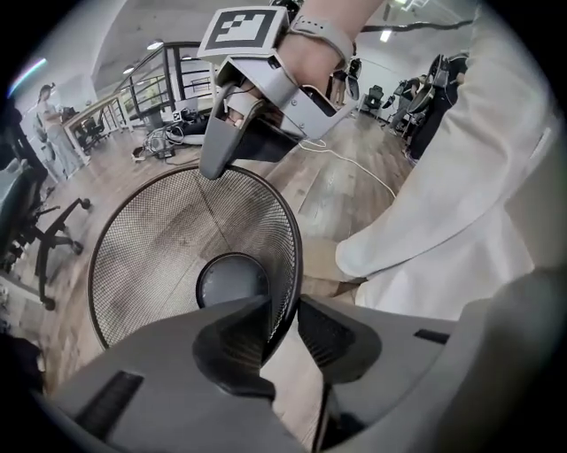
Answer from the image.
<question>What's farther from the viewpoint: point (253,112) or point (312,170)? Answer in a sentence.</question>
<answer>Measured from the camera, the farther of point (253,112) and point (312,170) is point (312,170).</answer>
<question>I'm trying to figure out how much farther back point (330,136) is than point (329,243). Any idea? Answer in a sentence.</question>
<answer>Compared with point (329,243), point (330,136) is farther from the lens by 619 mm.</answer>
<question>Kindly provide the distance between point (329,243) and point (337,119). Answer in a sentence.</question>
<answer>The direct distance between point (329,243) and point (337,119) works out to 335 mm.</answer>
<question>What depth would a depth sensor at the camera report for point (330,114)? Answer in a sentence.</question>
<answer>Relative to the camera, point (330,114) sits at a depth of 103 mm.</answer>
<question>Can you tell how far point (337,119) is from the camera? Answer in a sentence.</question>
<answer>From the viewpoint of this photo, point (337,119) is 103 mm away.</answer>
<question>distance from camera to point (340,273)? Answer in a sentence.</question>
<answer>Point (340,273) has a depth from the camera of 345 mm.</answer>
